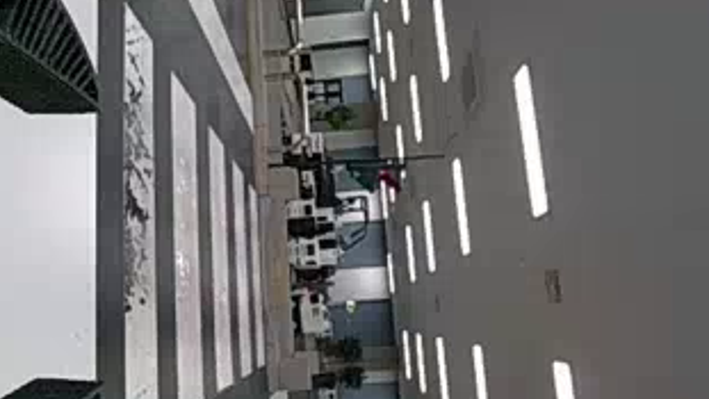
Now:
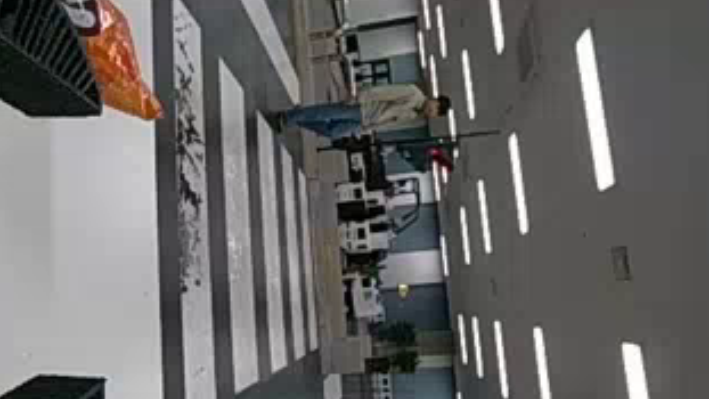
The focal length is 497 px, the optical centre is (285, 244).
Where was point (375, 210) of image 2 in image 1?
[324, 227]
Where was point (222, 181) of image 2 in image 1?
[171, 196]
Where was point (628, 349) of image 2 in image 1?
[558, 368]
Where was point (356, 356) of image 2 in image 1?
[303, 373]
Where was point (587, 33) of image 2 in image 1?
[524, 68]
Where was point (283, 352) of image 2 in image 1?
[230, 370]
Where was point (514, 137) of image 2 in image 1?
[457, 162]
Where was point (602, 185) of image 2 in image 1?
[537, 212]
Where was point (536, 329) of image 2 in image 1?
[476, 347]
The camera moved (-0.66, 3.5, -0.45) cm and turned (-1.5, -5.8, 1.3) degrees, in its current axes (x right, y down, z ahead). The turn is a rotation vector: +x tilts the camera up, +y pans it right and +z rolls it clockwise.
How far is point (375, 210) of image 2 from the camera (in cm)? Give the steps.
In image 1: (324, 227)
Lens distortion: small
Without the rotation = (324, 227) rotated by (1.5, 5.8, -1.3) degrees = (375, 212)
Shift in y = 212 - 210 = 2 px, too small to triangulate
Depth: about 983.3 cm
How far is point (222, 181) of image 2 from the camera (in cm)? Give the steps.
In image 1: (171, 196)
Lens distortion: small
Without the rotation = (171, 196) rotated by (1.5, 5.8, -1.3) degrees = (222, 186)
Shift in y = 186 - 181 = 5 px, too small to triangulate
Depth: about 318.5 cm
